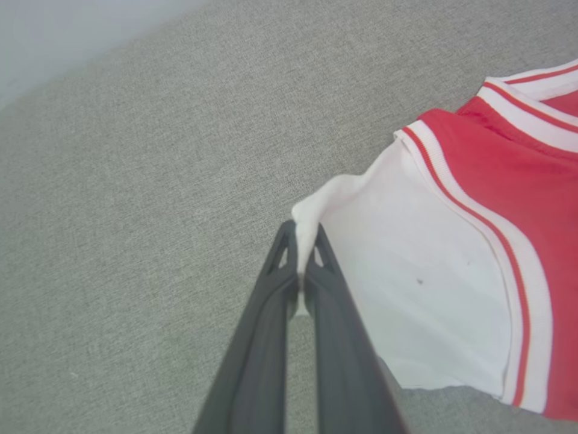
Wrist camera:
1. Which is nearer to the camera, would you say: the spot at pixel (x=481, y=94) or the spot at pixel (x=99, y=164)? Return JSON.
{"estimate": "spot at pixel (x=481, y=94)"}
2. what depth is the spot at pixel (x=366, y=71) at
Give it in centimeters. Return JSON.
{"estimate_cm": 21}
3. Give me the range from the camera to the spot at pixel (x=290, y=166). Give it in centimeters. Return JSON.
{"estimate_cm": 20}
